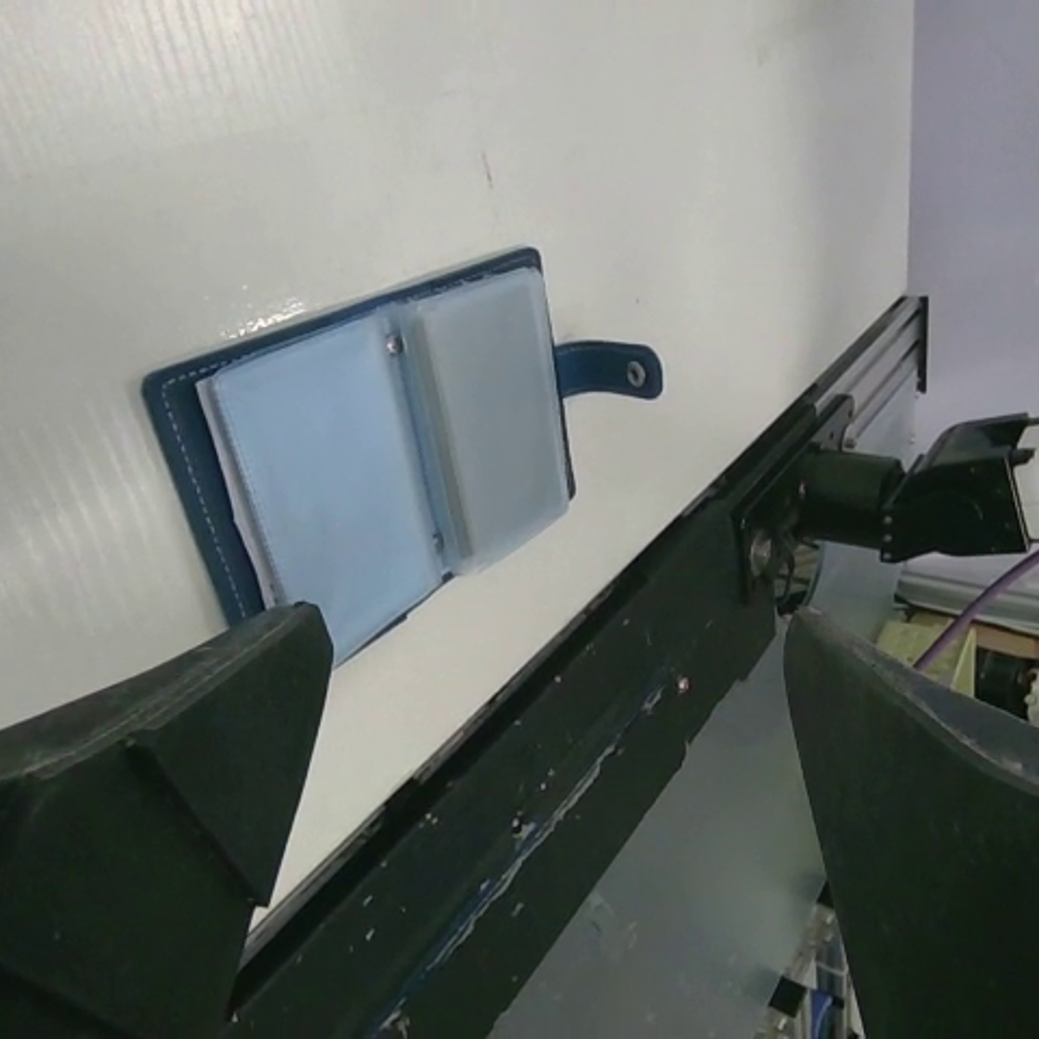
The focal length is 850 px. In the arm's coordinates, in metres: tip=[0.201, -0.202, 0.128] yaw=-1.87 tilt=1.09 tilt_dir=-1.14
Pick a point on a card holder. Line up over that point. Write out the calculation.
Card holder: pixel (364, 453)
Where the gripper would land: (176, 517)
Offset right in the picture: about 0.055 m
Offset up in the picture: about 0.011 m
Picture right, in the arm's axes = (cos(yaw), sin(yaw)) = (cos(-1.87), sin(-1.87)) = (-0.295, -0.956)
Picture up, in the arm's axes = (-sin(yaw), cos(yaw)) = (0.956, -0.295)
Move = offset right * picture right + offset up * picture up = 0.055 * (-0.295, -0.956) + 0.011 * (0.956, -0.295) = (-0.006, -0.056) m
Target = tip + move = (0.201, -0.202) + (-0.006, -0.056) = (0.195, -0.258) m
Length of the move = sqrt((-0.006)^2 + (-0.056)^2) = 0.056 m
Lined up already (within 0.02 m)? 0.056 >= 0.02, so no
